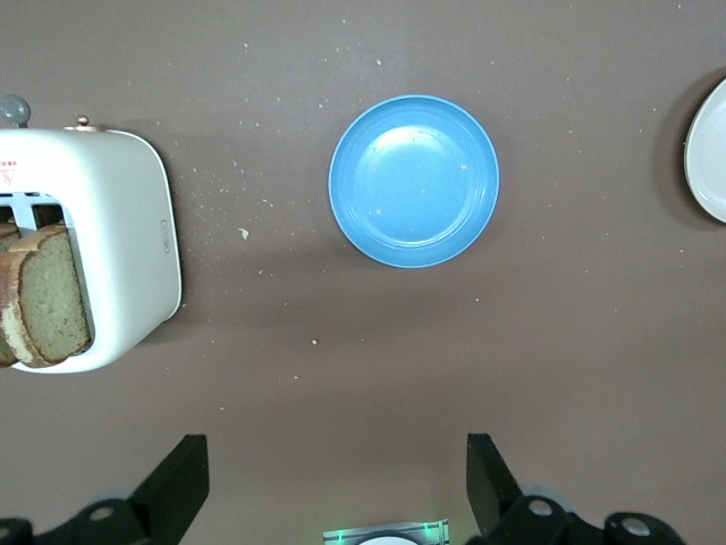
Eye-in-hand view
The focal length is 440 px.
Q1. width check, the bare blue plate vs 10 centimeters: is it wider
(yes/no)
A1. Yes

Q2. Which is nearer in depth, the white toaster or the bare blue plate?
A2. The white toaster

